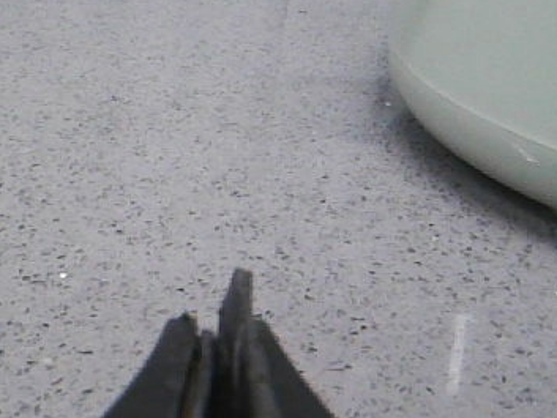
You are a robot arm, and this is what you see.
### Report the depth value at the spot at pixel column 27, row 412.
The spot at pixel column 27, row 412 sits about 0.188 meters away.

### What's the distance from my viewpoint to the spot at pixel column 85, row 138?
The depth is 0.319 meters.

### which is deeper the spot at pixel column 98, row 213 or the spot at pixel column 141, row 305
The spot at pixel column 98, row 213, it's more distant.

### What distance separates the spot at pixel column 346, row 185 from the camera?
It's roughly 0.309 meters from the lens.

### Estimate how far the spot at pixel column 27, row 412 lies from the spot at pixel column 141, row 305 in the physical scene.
They're about 0.050 meters apart.

